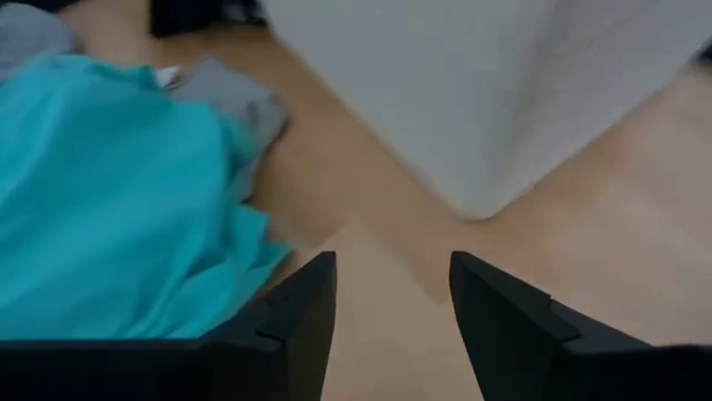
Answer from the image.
Question: Dragging the turquoise garment at (111, 191) to the left in the image: toward the centre or away from the centre?
Answer: Away from the centre

Question: The bin at (467, 100) would fall on which page of a book spread, left or right, if the image is printed as-is?
Answer: Right

Question: Pushing it toward the image centre, which direction does the turquoise garment at (111, 191) go: right or left?
Answer: Right

